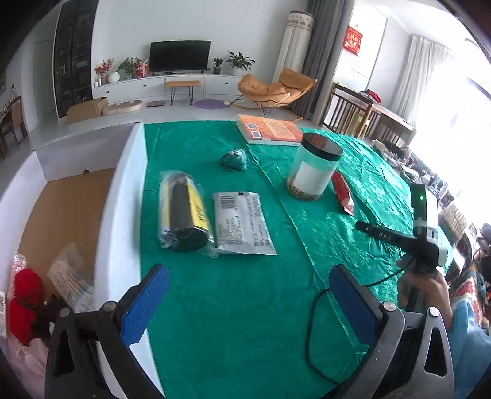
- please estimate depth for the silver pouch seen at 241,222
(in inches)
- 11 inches.
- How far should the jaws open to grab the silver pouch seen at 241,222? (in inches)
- Best guess: 3 inches.
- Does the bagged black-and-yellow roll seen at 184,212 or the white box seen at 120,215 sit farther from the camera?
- I think the bagged black-and-yellow roll.
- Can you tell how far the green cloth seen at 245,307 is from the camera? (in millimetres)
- 211 millimetres or so.
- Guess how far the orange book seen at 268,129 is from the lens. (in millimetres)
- Its depth is about 531 millimetres.
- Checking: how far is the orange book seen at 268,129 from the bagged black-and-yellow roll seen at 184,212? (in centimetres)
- Roughly 42 centimetres.
